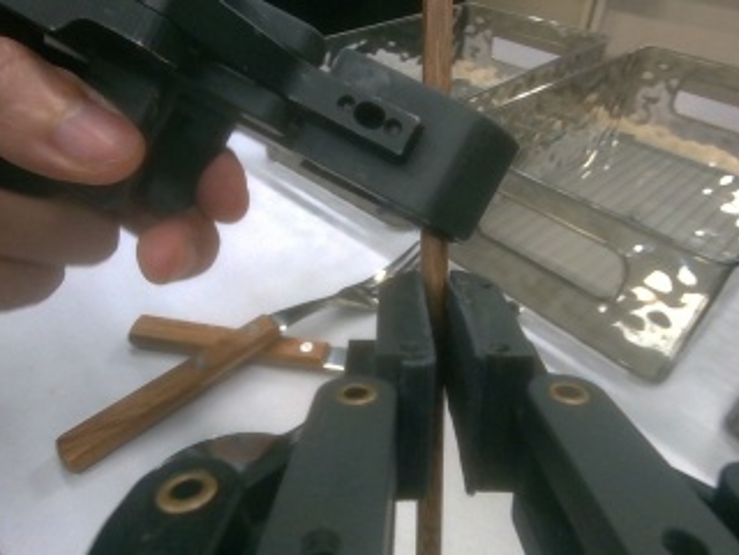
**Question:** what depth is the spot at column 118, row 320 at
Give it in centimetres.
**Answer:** Around 26.5 cm.

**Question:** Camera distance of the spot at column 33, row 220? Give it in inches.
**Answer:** Around 5.1 in.

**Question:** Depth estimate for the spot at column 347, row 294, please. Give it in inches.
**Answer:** Around 10.7 in.

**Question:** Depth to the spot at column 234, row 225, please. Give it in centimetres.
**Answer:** Around 33.0 cm.

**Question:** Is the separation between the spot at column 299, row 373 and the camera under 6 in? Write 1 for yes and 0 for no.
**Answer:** 0

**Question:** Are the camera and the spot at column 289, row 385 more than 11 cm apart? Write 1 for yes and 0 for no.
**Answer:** 1

